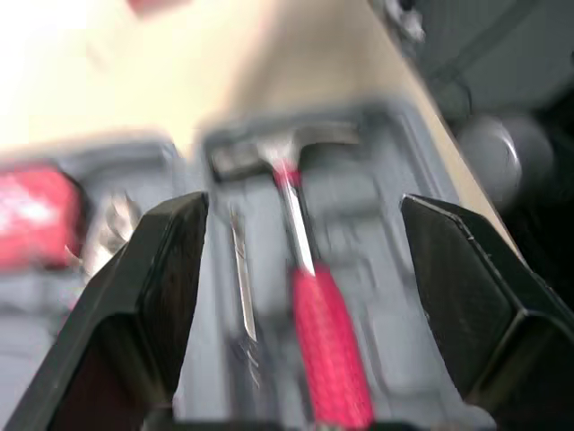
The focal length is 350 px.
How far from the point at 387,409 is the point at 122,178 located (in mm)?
166

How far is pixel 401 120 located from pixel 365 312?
100 mm

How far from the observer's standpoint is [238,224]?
16.2 centimetres

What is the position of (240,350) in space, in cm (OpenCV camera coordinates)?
(-1.9, 5.4, 13.9)

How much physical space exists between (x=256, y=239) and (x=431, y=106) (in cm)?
12.6

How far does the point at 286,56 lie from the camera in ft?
0.77

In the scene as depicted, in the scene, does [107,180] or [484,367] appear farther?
[107,180]

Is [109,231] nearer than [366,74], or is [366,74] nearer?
[109,231]

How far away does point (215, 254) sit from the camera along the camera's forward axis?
0.529 ft

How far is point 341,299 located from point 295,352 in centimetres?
2.8

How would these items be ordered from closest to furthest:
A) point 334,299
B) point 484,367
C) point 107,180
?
point 484,367
point 334,299
point 107,180

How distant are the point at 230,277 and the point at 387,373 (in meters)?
0.07

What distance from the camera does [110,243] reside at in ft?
0.54

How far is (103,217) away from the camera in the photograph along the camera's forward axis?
17.3 cm

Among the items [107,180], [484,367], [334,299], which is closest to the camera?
[484,367]

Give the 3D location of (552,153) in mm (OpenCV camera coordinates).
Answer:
(233, -55, 308)

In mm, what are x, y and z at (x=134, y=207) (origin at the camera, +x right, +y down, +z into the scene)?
(-78, -4, 177)

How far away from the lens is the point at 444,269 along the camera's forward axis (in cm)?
7.5

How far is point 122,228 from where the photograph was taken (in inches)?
6.59

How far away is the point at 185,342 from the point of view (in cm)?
7.8

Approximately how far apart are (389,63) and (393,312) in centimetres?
15.6

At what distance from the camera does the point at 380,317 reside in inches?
5.69

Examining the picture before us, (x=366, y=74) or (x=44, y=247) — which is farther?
(x=366, y=74)
